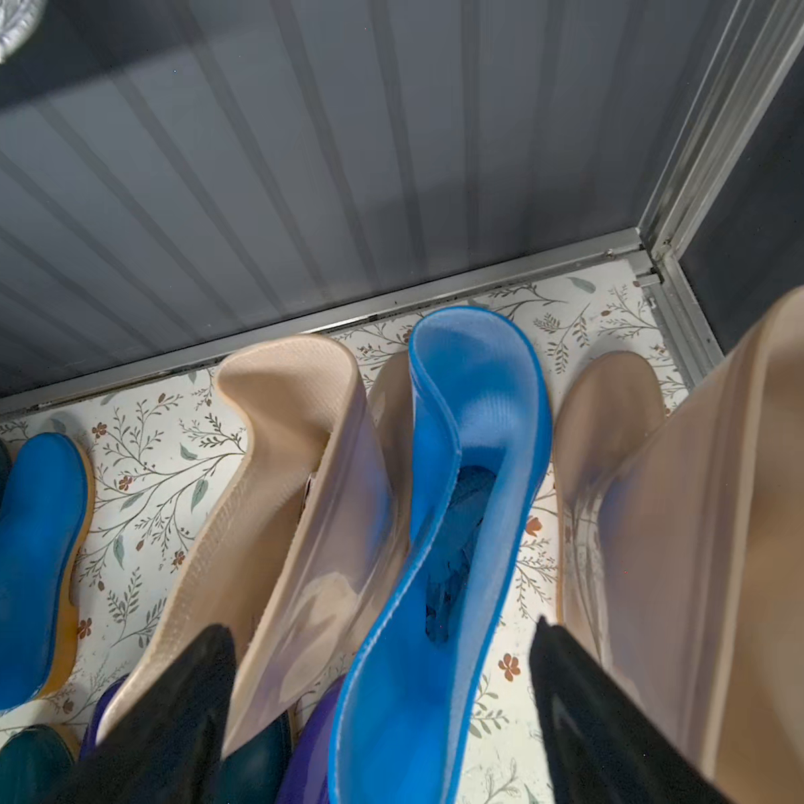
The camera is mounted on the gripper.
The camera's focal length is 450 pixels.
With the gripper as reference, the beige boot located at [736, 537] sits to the right.
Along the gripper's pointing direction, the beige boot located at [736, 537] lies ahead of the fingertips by 3.8 centimeters.
